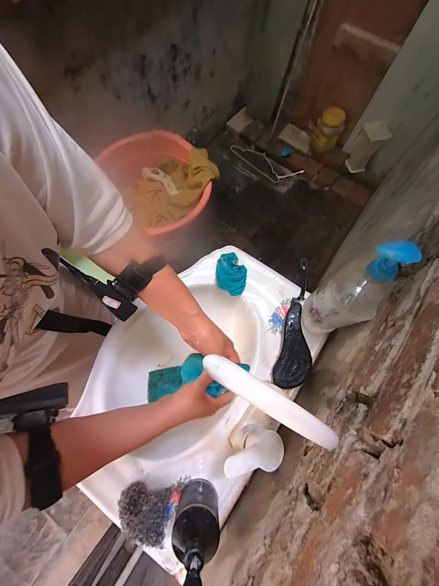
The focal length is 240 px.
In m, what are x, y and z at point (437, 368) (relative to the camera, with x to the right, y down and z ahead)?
(0.214, 0.074, 0.234)

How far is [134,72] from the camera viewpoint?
931mm

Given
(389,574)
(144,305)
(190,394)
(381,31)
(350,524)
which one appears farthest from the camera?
(381,31)

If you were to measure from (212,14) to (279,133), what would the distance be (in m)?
0.802

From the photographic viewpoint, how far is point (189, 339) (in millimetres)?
374

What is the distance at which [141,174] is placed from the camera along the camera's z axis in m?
1.083

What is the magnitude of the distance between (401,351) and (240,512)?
372mm

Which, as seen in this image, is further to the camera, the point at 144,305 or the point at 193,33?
the point at 193,33

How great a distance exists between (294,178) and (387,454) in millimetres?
1771

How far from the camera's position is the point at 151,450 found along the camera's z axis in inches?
19.10

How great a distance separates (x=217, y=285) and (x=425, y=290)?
38.9cm

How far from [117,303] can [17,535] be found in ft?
4.598

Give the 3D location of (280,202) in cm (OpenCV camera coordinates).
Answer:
(42.8, -63.0, 166.7)

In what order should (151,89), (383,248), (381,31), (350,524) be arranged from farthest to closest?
(381,31) > (151,89) > (383,248) > (350,524)

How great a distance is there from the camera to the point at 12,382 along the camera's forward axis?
1.211 feet

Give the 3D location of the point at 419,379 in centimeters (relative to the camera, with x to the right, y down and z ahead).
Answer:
(20.6, 8.9, 24.7)

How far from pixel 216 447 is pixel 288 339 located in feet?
0.859

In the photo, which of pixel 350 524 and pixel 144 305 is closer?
pixel 350 524

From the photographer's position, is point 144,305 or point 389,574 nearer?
point 389,574

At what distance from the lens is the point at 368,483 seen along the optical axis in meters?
0.220

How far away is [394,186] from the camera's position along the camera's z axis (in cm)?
116.8

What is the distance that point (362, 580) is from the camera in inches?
7.04

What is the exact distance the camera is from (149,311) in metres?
0.565
